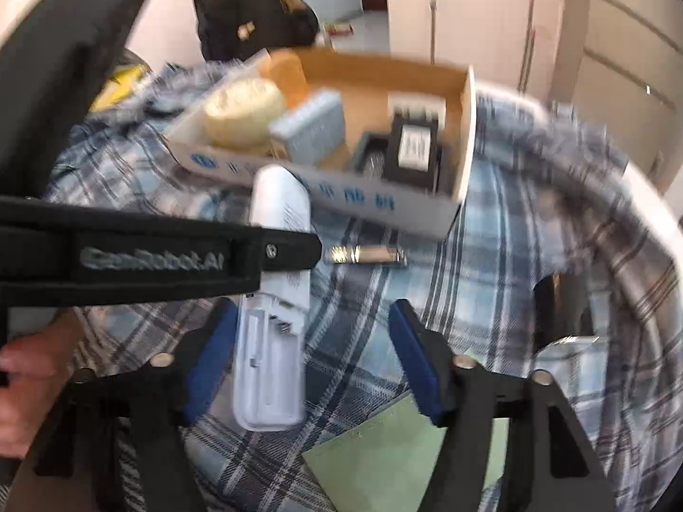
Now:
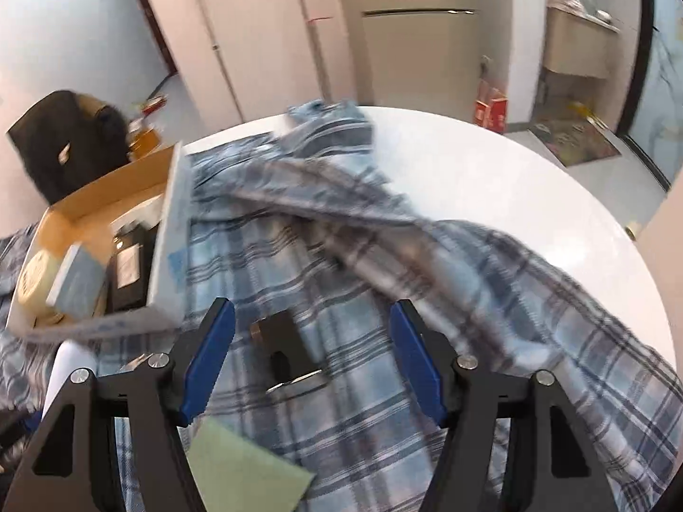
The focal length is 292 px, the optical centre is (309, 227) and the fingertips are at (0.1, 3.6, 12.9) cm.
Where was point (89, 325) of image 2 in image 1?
[331, 178]
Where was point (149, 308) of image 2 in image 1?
[453, 202]
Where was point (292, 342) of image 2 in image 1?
[587, 303]
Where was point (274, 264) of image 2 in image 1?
[546, 228]
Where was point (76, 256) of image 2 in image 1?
[335, 106]
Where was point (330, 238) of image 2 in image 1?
[603, 233]
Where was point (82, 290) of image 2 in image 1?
[318, 141]
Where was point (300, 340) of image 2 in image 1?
[589, 307]
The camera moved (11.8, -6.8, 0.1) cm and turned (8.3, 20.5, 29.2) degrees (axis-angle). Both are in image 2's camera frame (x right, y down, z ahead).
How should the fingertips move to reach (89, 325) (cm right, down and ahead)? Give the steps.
In image 1: (331, 178)
Lens distortion: too large to triangulate
Depth ≈ 16.4 cm
Right of the camera ≈ -16.6 cm
Down from the camera ≈ 7.4 cm
From the fingertips = (right, down, depth) - fingertips = (-16.6, 7.4, 16.4) - (0.1, 3.6, 12.9) = (-16.7, 3.8, 3.5) cm
Between the fingers? no
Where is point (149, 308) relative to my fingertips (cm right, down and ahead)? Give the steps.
In image 1: (453, 202)
Lens distortion: too large to triangulate
Depth ≈ 16.0 cm
Right of the camera ≈ -10.2 cm
Down from the camera ≈ 5.1 cm
From the fingertips = (right, down, depth) - fingertips = (-10.2, 5.1, 16.0) - (0.1, 3.6, 12.9) = (-10.3, 1.5, 3.1) cm
Between the fingers? no
